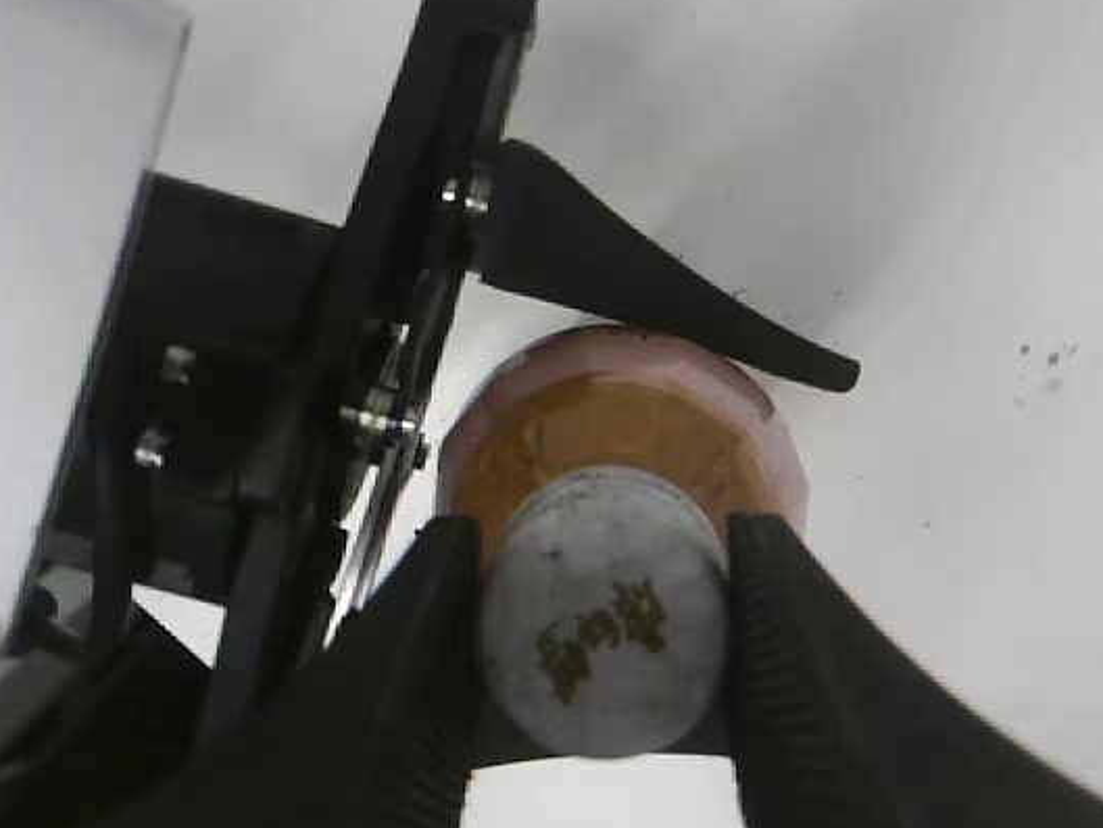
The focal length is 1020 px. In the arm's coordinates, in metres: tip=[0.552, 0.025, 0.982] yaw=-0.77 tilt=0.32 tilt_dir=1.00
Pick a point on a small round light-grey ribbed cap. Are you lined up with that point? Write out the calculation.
Small round light-grey ribbed cap: at (603, 635)
Going straight down, the gripper lands at: (608, 596)
Gap right in the picture ≈ 0.000 m
Gap up in the picture ≈ 0.000 m
Picture right, in the arm's axes = (cos(yaw), sin(yaw)) = (cos(-0.77), sin(-0.77)) = (0.718, -0.696)
Picture up, in the arm's axes = (-sin(yaw), cos(yaw)) = (0.696, 0.718)
Move = gap right × picture right + gap up × picture up = 0.000 × (0.718, -0.696) + 0.000 × (0.696, 0.718) = (0.000, 0.000) m
Target = tip + move = (0.552, 0.025) + (0.000, 0.000) = (0.552, 0.025) m
Length of the move = √(0.000² + 0.000²) = 0.000 m
Lined up (within 0.02 m)? 0.000 < 0.02, so yes
